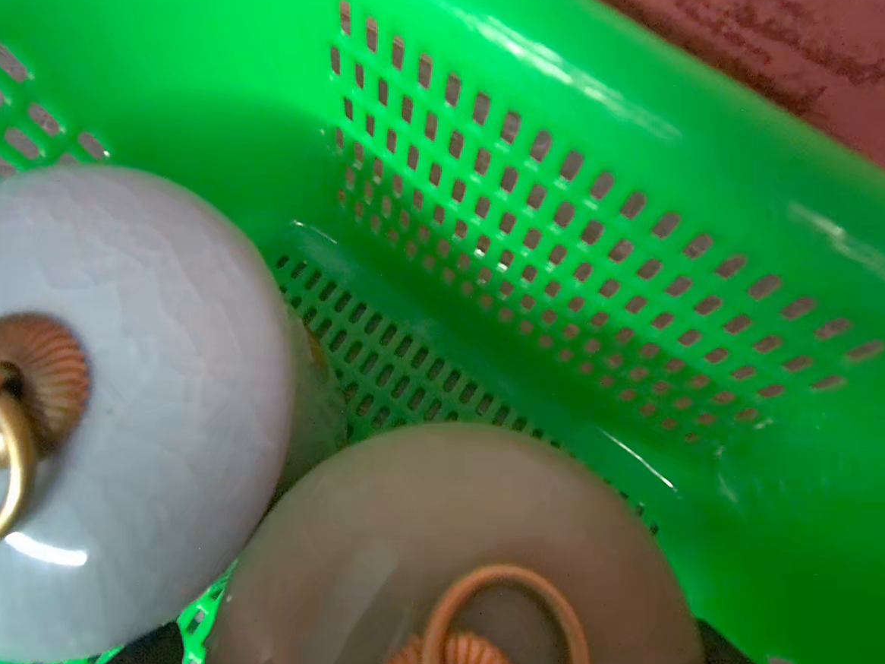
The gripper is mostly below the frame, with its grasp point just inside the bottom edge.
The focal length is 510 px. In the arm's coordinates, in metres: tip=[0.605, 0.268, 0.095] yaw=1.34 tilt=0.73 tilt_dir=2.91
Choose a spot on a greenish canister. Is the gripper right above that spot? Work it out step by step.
Greenish canister: pixel (453, 548)
Going straight down, the gripper lands at: (417, 656)
Error right in the image ≈ 0.005 m
Error up in the image ≈ 0.019 m
Image right, in the arm's axes = (cos(yaw), sin(yaw)) = (cos(1.34), sin(1.34)) = (0.229, 0.973)
Image up, in the arm's axes = (-sin(yaw), cos(yaw)) = (-0.973, 0.229)
Move = error right × image right + error up × image up = 0.005 × (0.229, 0.973) + 0.019 × (-0.973, 0.229) = (-0.017, 0.009) m
New position = tip + move = (0.605, 0.268) + (-0.017, 0.009) = (0.588, 0.277) m
Length of the move = √((-0.017)² + 0.009²) = 0.019 m
Lined up (within 0.02 m)? 0.019 < 0.02, so yes
